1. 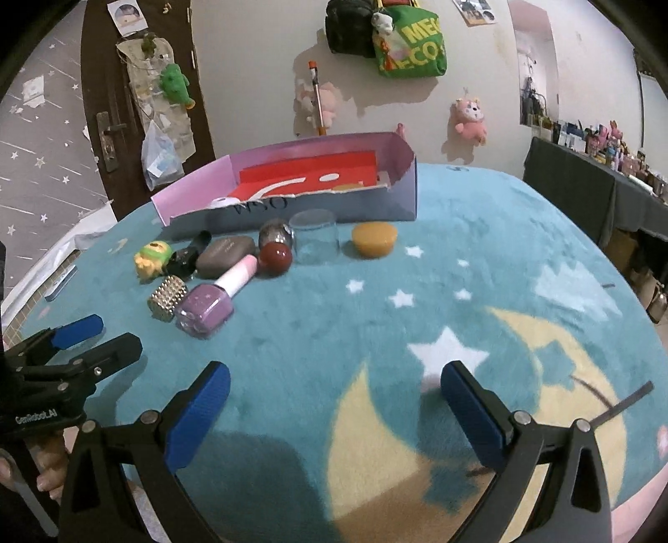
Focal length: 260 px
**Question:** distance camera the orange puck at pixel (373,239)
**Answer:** 19.5 cm

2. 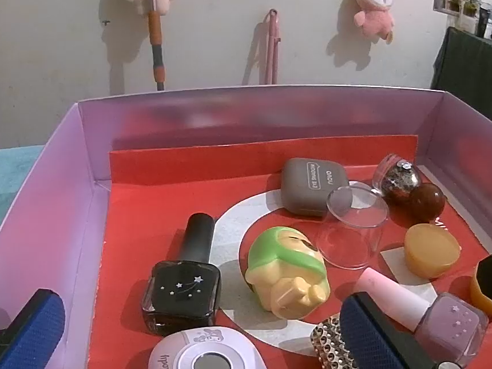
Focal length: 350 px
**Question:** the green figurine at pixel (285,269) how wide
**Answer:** 3.6 cm

